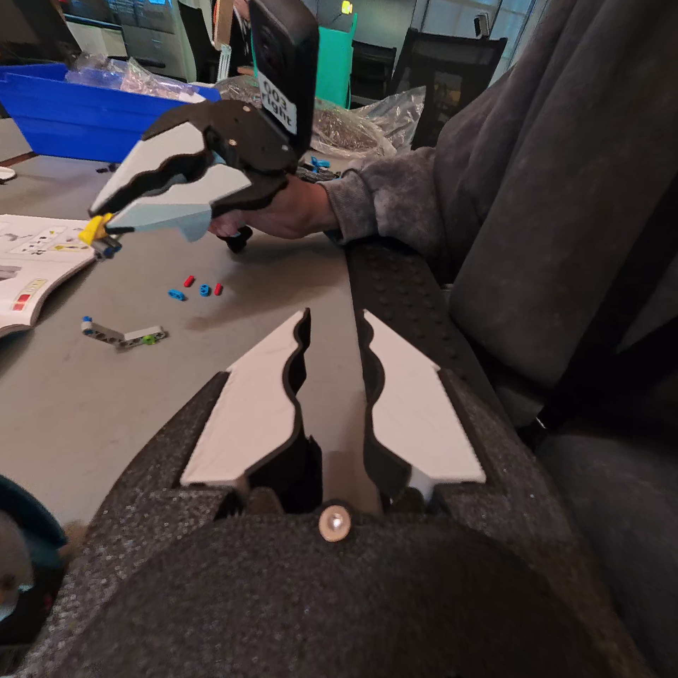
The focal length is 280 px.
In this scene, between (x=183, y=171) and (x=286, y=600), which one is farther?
(x=183, y=171)

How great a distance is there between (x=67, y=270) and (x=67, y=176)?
0.969 ft

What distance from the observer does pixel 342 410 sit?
208 millimetres

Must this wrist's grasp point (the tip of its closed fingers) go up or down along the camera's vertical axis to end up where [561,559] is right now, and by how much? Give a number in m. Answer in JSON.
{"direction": "down", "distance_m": 0.054}

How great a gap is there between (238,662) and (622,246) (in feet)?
0.778

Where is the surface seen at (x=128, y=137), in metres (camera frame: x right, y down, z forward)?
(-0.342, -0.328, 0.463)

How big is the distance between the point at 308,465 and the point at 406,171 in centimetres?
33.1

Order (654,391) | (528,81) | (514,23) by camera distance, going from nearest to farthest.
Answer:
1. (654,391)
2. (528,81)
3. (514,23)

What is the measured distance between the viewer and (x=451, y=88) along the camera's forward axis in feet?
3.767

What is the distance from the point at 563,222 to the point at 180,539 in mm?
245

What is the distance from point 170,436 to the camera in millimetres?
72

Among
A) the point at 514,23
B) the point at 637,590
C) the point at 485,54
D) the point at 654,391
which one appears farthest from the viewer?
the point at 514,23

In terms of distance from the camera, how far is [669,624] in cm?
12.0

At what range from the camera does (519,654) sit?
3.8cm

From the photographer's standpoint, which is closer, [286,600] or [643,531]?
[286,600]

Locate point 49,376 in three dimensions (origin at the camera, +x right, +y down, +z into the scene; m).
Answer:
(-0.199, 0.026, 0.195)

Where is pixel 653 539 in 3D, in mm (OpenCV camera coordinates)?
(146, 93, 132)

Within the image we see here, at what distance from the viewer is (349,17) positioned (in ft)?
15.152

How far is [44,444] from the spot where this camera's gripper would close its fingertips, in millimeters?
187

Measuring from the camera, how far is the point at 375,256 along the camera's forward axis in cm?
34.3

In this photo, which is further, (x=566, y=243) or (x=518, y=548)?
(x=566, y=243)

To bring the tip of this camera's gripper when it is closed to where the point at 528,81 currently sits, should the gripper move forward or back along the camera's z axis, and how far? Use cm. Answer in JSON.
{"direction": "forward", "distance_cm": 6.0}

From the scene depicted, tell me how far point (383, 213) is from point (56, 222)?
1.235ft

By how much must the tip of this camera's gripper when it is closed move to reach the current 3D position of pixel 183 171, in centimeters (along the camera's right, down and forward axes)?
(-11.7, -11.2, 6.2)

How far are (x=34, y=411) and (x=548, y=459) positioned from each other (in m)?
0.334

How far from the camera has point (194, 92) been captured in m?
0.514

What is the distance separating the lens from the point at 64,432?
0.560 ft
